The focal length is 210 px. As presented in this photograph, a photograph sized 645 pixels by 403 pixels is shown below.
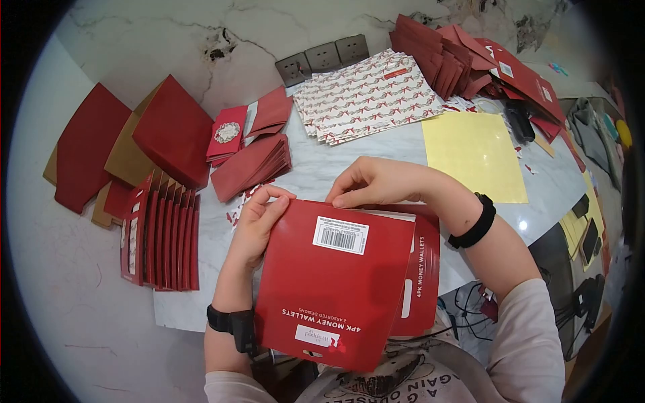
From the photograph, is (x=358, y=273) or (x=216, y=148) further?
(x=216, y=148)

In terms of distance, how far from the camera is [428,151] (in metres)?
0.335

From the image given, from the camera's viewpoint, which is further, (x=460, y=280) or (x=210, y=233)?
(x=210, y=233)

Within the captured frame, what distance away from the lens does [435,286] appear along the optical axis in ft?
0.807

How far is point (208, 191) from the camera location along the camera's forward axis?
17.94 inches

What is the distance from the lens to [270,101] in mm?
529

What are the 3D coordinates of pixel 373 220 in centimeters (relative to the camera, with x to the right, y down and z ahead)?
(7.0, 3.0, 26.9)

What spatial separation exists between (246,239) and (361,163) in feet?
0.607

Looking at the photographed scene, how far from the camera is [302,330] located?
0.253 meters

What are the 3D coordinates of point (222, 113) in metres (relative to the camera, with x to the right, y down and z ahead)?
(-0.285, -0.242, 0.511)

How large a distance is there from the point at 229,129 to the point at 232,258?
357 mm

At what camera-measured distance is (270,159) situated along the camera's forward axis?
0.385 metres

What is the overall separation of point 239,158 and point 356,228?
307mm

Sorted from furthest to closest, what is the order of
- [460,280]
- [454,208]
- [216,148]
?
[216,148], [460,280], [454,208]

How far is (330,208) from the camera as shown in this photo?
281 millimetres

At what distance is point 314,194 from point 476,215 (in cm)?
26.6

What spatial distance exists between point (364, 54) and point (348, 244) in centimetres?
51.7

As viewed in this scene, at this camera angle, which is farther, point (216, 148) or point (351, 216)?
point (216, 148)

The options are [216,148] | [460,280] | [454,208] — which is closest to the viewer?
[454,208]

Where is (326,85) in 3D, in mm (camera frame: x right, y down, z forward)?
(13, -283, 468)

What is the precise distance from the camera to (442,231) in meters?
0.274

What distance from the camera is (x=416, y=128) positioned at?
0.363m

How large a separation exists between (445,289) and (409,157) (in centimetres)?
22.9
